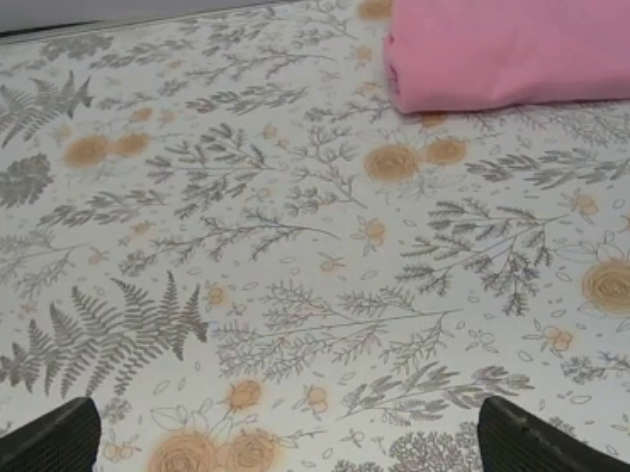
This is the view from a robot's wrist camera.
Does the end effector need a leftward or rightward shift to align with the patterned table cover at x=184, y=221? Left
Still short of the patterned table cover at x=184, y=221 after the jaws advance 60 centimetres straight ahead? No
